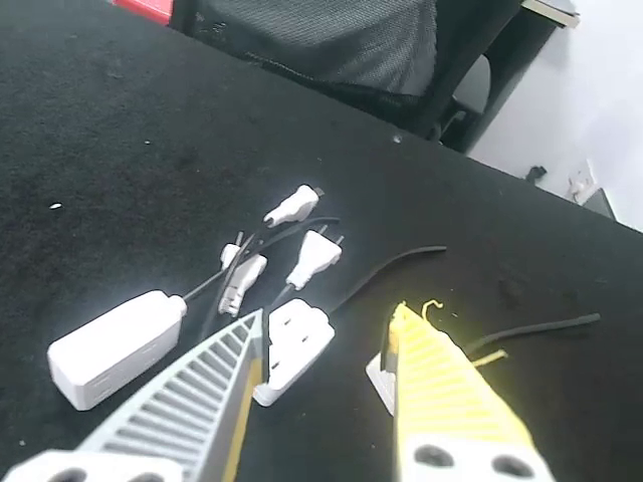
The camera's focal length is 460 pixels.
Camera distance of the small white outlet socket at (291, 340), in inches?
8.4 inches, roughly.
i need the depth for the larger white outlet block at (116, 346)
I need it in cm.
About 17.9 centimeters from the camera.
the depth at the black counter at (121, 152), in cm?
Maybe 28.9 centimeters.
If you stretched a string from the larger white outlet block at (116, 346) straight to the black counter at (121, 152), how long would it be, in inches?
I get 6.0 inches.
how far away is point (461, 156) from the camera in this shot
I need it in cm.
Approximately 42.3 centimeters.
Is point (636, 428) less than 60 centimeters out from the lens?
yes
